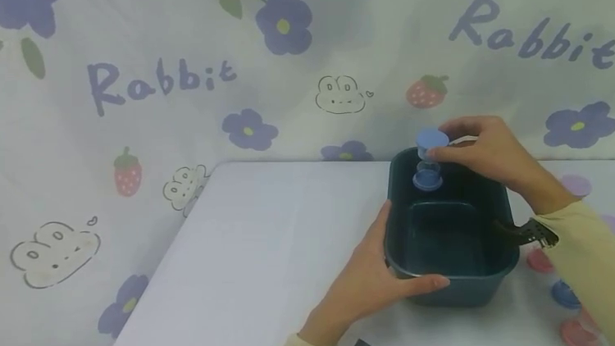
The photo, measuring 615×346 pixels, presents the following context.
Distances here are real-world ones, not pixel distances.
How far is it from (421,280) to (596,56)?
45.3 cm

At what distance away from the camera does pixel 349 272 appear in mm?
472

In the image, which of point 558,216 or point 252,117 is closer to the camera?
point 558,216

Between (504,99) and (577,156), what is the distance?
0.220 meters

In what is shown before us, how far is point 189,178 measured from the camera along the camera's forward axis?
2.597 ft

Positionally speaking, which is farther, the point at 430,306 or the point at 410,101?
the point at 410,101

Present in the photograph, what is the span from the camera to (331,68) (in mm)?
643

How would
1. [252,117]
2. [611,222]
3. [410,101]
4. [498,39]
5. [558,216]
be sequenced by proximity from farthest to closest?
[252,117] → [410,101] → [498,39] → [611,222] → [558,216]

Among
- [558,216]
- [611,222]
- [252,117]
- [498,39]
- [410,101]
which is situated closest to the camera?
[558,216]

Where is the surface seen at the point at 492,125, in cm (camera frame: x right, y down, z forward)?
(22.0, -6.3, 42.8)

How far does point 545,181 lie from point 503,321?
0.249 meters

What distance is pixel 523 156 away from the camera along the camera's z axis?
0.394 meters

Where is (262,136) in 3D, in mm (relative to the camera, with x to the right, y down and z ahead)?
(-92, -85, 812)

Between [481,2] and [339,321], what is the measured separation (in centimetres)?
49.9

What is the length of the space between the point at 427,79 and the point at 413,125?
11.5 centimetres

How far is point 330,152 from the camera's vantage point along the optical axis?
0.817 metres

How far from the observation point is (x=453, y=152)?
0.437 m

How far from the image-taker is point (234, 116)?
0.792 meters

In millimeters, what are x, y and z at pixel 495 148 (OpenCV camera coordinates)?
(213, -30, 407)

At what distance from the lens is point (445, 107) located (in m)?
0.655

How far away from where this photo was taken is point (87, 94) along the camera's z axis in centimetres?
57.2

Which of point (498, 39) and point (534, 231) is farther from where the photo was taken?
point (498, 39)

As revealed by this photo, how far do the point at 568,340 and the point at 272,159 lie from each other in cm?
64.0
